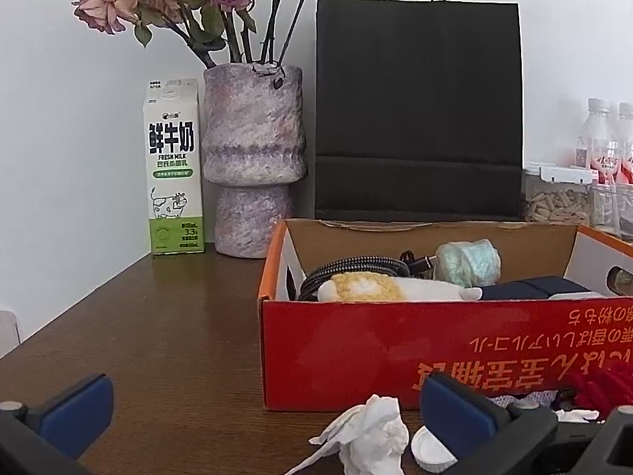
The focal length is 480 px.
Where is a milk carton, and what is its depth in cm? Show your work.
Pixel: (172, 103)
Endpoints: (146, 167), (199, 165)
Apparent size = √((199 − 146)² + (167 − 165)²) = 53 px
Real size ≈ 7.0 cm
Depth = focal length × real size ÷ apparent size = 480 × 7.0 ÷ 53 = 63.4 cm
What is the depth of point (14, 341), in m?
0.860
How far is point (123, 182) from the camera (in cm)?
73.8
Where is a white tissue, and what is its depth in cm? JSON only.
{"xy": [370, 435], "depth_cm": 19.8}
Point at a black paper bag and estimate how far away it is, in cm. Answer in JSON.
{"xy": [420, 85], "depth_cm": 53.0}
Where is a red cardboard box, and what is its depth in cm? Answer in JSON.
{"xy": [327, 356], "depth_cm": 26.1}
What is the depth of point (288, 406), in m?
0.274
